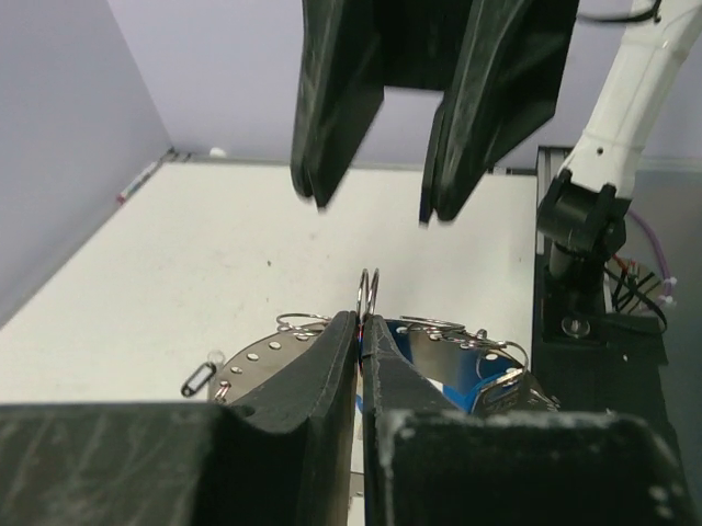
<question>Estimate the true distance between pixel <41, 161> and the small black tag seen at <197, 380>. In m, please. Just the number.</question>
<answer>0.470</answer>
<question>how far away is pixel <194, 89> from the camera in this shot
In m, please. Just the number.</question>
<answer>0.913</answer>
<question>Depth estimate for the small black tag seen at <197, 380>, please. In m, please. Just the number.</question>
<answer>0.557</answer>
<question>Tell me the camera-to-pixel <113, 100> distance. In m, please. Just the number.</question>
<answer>0.877</answer>
